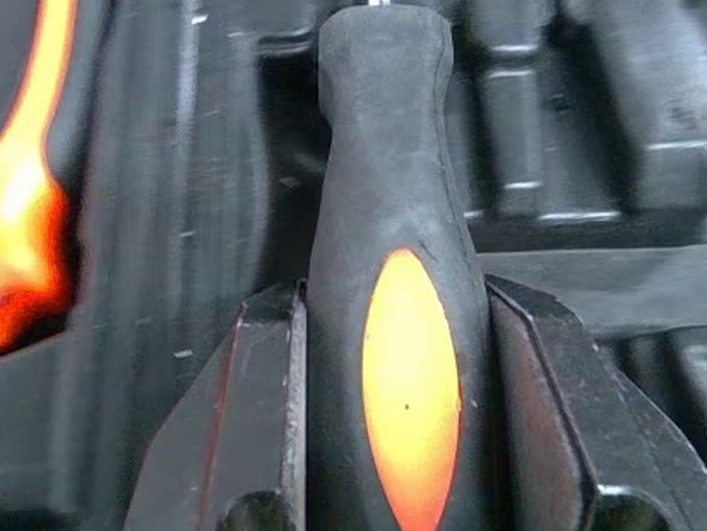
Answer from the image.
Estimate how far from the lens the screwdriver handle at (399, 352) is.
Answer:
7.6 centimeters
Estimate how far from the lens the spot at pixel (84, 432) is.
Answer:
8.8 centimeters
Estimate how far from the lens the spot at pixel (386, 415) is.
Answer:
7.4 centimeters
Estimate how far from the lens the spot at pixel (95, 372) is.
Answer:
9.0 centimeters
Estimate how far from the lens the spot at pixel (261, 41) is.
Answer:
11.7 centimeters
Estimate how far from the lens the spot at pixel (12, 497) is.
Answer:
8.6 centimeters
